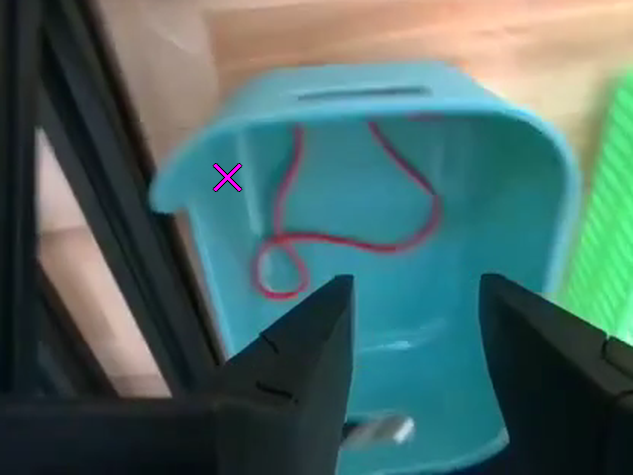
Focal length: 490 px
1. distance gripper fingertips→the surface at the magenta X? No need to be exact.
3 inches
